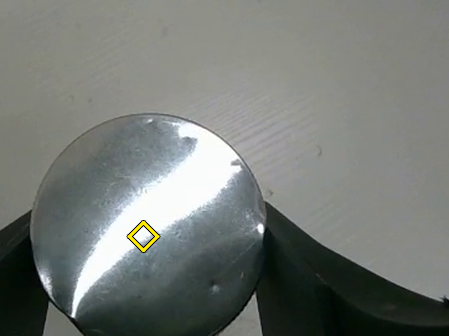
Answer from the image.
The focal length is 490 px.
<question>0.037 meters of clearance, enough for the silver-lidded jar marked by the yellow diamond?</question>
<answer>no</answer>
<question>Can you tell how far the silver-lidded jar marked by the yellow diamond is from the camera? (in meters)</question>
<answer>That's 0.110 meters.</answer>
